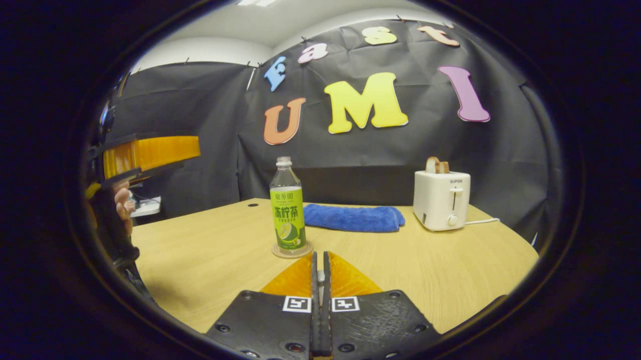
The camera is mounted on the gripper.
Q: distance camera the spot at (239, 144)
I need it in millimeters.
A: 1003 mm
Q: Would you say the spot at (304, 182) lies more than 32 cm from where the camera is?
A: yep
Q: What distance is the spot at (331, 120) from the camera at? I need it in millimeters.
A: 684 mm
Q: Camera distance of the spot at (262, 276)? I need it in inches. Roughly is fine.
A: 8 in
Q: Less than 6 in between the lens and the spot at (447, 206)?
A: nope
